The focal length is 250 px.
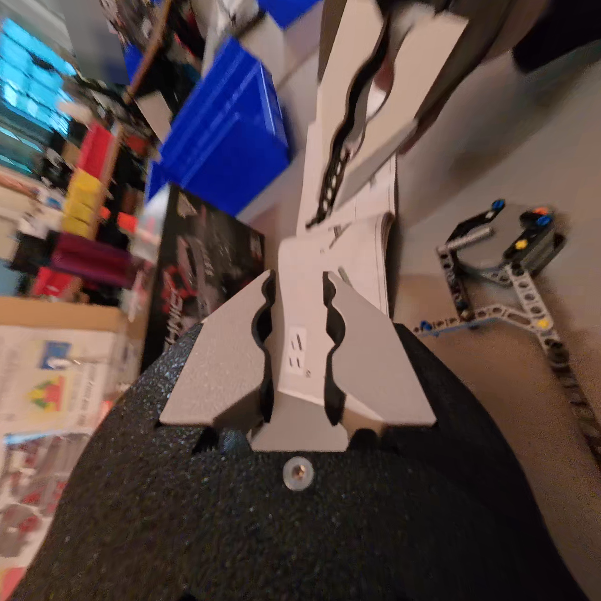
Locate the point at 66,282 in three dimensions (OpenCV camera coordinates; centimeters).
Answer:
(-128.0, -9.7, 137.9)

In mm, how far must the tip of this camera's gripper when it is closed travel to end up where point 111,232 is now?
1915

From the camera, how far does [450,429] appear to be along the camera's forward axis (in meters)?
0.06

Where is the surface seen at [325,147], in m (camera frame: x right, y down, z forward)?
(0.016, -0.095, 0.157)

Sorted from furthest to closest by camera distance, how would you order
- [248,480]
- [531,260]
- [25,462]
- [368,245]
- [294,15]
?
1. [294,15]
2. [25,462]
3. [368,245]
4. [531,260]
5. [248,480]

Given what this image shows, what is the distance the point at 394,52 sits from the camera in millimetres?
157

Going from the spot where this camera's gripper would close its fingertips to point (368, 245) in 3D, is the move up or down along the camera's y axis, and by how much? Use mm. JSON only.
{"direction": "up", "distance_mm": 35}

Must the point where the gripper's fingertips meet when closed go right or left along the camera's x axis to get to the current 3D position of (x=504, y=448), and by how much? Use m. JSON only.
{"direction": "right", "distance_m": 0.047}

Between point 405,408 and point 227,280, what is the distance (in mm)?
272

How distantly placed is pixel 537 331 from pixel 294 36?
64.0cm

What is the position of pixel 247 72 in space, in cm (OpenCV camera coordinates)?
(-9.1, -38.9, 43.0)

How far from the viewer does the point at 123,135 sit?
14.841ft

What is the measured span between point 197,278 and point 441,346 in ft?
0.80

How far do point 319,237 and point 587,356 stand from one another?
211 millimetres

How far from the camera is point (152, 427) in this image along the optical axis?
62 mm

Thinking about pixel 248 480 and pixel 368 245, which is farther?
pixel 368 245

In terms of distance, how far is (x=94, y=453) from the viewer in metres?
0.06

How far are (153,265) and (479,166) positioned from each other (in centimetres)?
30.7

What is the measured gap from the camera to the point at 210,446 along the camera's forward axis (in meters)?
0.06

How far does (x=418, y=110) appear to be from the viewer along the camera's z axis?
5.30 inches

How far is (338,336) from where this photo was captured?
0.10 metres

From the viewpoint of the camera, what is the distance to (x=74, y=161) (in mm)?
3516

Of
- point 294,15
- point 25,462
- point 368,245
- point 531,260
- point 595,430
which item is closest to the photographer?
point 595,430

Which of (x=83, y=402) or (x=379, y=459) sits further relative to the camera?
(x=83, y=402)

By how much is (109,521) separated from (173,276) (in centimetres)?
24.0

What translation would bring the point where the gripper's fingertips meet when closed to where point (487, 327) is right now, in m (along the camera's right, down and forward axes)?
(0.133, 0.034, 0.027)
